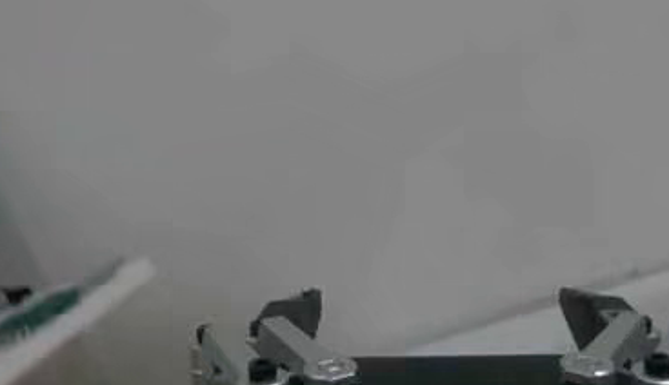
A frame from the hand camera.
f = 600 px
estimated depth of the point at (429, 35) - 0.58 metres
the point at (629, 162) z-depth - 0.56 metres
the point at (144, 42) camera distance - 0.66 metres
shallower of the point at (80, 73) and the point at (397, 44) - The point at (397, 44)
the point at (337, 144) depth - 0.64 metres
